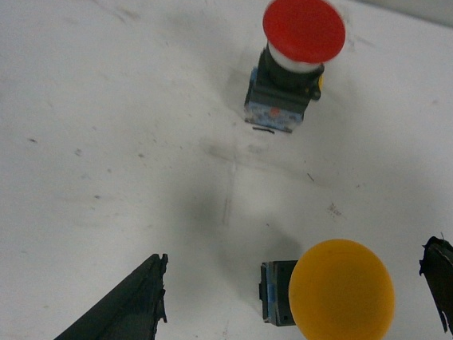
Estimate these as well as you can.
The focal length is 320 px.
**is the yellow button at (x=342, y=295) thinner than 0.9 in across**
No

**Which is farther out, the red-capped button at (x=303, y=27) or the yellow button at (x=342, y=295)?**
In this photo, of the red-capped button at (x=303, y=27) and the yellow button at (x=342, y=295), the more distant one is the red-capped button.

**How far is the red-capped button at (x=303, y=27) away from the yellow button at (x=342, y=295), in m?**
The segment joining the red-capped button at (x=303, y=27) and the yellow button at (x=342, y=295) has a length of 0.115 m.

